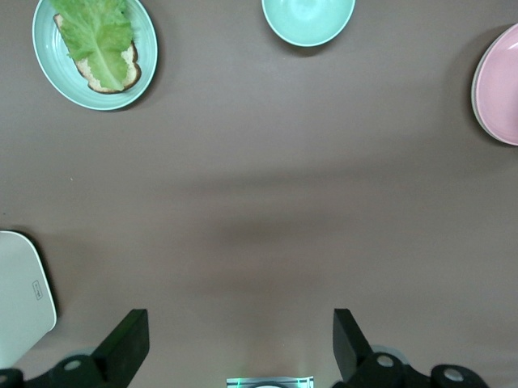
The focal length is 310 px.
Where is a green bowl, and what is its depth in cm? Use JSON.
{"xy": [306, 23], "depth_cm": 49.2}
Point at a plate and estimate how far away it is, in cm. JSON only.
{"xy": [51, 50], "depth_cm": 51.4}
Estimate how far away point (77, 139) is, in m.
0.564
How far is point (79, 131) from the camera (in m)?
0.560
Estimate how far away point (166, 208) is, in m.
0.593
